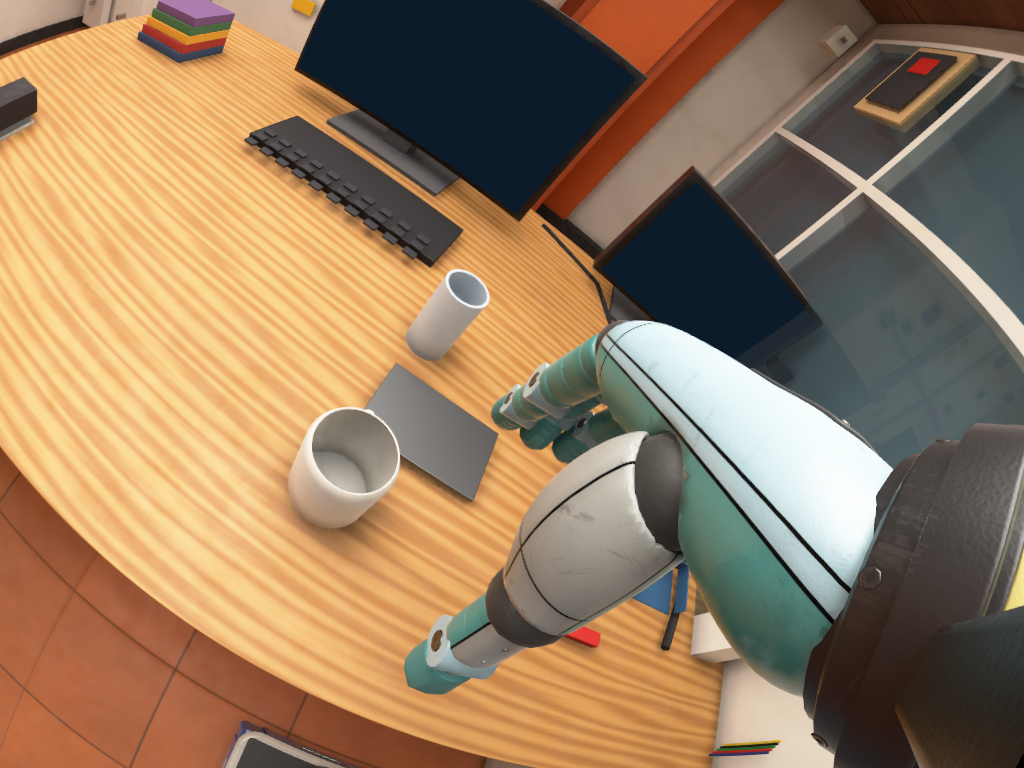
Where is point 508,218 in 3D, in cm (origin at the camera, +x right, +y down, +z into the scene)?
(-0.9, -40.2, 102.0)

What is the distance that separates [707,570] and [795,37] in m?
3.014

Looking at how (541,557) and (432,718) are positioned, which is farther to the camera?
(432,718)

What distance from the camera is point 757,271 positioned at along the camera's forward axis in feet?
2.920

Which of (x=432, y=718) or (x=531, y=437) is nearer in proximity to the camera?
(x=531, y=437)

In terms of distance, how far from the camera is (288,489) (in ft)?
1.403

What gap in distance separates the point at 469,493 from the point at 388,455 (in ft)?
0.507

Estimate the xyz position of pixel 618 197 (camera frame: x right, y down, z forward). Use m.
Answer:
(0.702, -1.229, 2.668)

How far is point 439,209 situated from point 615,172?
2.120 m

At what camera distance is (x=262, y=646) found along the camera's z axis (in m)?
0.330

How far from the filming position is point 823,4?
1384 millimetres

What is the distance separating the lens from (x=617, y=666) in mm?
549

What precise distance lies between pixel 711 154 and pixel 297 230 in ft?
8.474

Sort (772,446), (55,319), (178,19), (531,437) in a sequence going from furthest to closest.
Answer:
1. (178,19)
2. (55,319)
3. (531,437)
4. (772,446)

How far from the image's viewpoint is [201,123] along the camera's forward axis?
1.957ft

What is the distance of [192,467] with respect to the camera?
1.236 ft

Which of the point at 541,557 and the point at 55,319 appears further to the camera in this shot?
the point at 55,319

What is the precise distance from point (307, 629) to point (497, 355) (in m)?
0.514

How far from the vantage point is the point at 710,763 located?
523 mm

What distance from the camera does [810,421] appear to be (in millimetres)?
67

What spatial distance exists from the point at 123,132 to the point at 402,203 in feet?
1.917

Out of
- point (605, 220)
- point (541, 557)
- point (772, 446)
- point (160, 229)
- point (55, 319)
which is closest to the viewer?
point (772, 446)

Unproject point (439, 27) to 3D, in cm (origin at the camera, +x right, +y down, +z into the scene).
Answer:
(-14.3, -70.2, 66.0)
